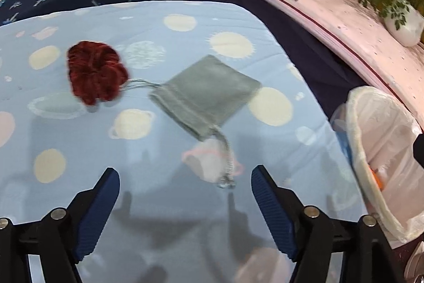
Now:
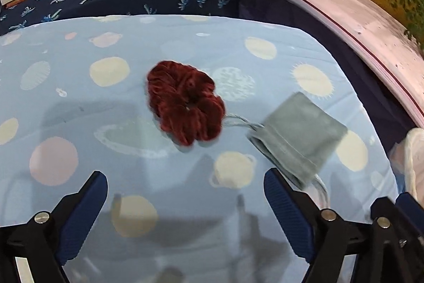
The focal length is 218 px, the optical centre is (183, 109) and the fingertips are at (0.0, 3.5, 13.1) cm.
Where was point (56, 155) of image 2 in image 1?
[0, 125]
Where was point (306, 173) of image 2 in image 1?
[203, 124]
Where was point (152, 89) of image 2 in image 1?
[69, 65]
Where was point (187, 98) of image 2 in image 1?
[95, 68]
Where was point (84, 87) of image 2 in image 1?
[24, 72]
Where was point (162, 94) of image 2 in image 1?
[73, 66]
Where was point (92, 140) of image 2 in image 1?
[26, 111]
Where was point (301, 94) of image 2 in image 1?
[212, 56]
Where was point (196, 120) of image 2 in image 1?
[95, 83]
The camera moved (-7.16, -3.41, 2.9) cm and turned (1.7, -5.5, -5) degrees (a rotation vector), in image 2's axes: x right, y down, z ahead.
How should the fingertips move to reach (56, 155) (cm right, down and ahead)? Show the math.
Same point in image 1: (0, 125)
Lens distortion: too large to triangulate
Estimated depth ~ 16.4 cm
Right of the camera ~ -11.2 cm
Down from the camera ~ 4.0 cm
Offset = (right, down, depth) - fingertips = (-11.2, 4.0, 16.4) - (0.0, 3.5, 13.1) = (-11.2, 0.5, 3.3) cm
Between the fingers? no
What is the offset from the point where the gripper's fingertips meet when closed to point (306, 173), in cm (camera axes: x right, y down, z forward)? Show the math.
Same point in image 1: (203, 124)
Lens distortion: too large to triangulate
Estimated depth ~ 16.1 cm
Right of the camera ~ 10.7 cm
Down from the camera ~ 5.5 cm
Offset = (right, down, depth) - fingertips = (10.7, 5.5, 16.1) - (0.0, 3.5, 13.1) = (10.7, 2.0, 3.0) cm
Between the fingers? no
